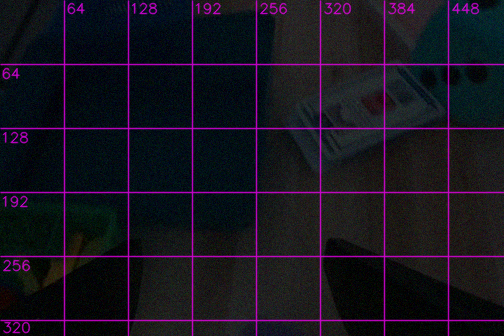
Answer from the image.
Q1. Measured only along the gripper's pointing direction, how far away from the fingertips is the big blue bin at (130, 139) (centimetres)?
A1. 25.4

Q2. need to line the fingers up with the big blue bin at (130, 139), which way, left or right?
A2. left

